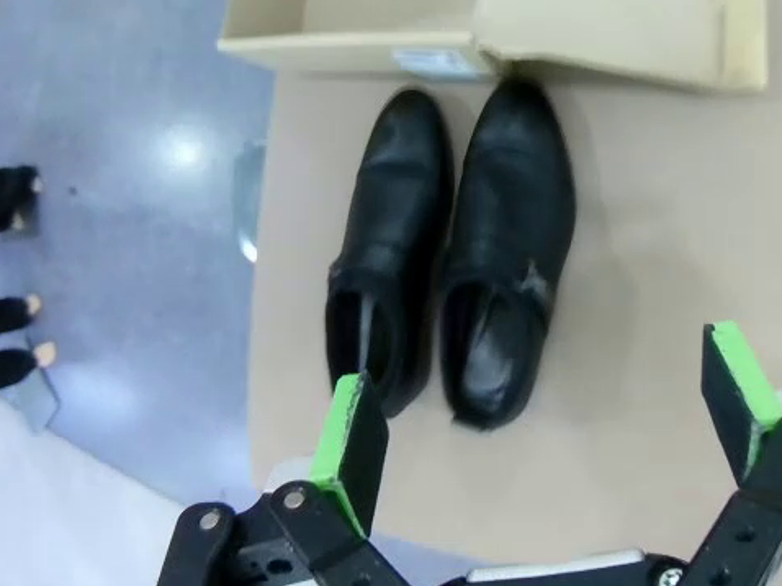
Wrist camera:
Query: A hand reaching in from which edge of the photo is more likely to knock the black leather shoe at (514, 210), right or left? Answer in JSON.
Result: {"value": "right"}
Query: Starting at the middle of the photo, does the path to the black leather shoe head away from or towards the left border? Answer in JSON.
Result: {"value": "away from"}
